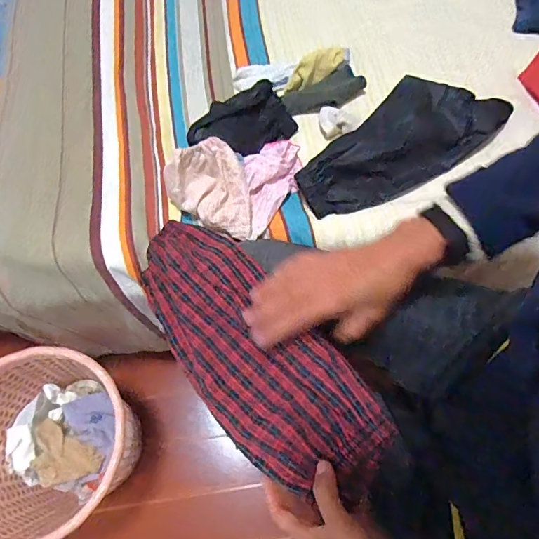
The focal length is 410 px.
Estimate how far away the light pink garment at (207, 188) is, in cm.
54.3
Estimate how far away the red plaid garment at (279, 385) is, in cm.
45.8
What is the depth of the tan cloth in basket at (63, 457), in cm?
71.4
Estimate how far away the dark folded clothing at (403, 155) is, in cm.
62.4
